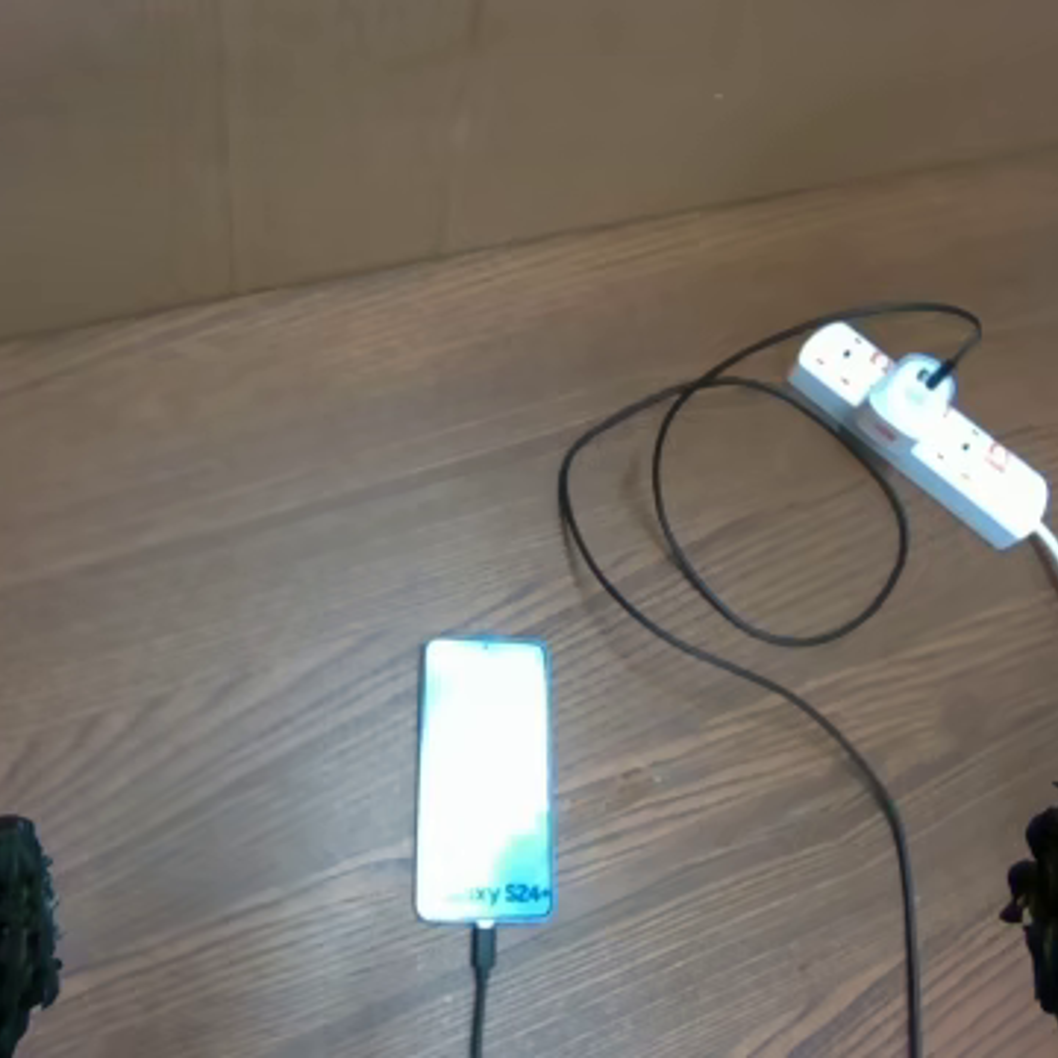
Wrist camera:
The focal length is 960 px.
As for the phone and the socket, the farther away is the socket.
For the phone, the width is 8 centimetres.
Along its longest axis, the phone measures 16 centimetres.
A straight line from the socket at (959, 465) to the phone at (483, 841) would be 43 centimetres long.
